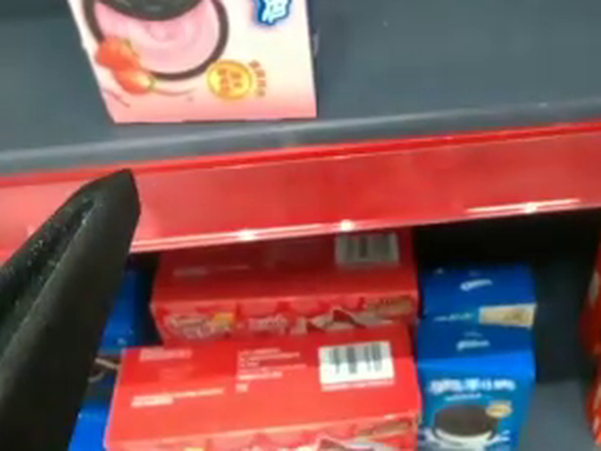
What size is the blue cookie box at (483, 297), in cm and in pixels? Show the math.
Physical span ≈ 9.8 cm
Endpoints: (422, 297), (534, 297)
Span in pixels = 534 − 422 = 112 px
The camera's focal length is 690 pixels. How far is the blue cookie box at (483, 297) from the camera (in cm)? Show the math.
Depth = focal length × physical span ÷ span in pixels = 690 × 9.8 ÷ 112 = 60.4 cm
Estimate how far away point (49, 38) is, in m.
0.383
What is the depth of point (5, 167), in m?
0.325
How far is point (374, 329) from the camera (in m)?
0.620
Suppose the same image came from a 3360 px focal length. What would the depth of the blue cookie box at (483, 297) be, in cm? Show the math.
Depth = focal length × physical span ÷ span in pixels = 3360 × 9.8 ÷ 112 = 294.0 cm
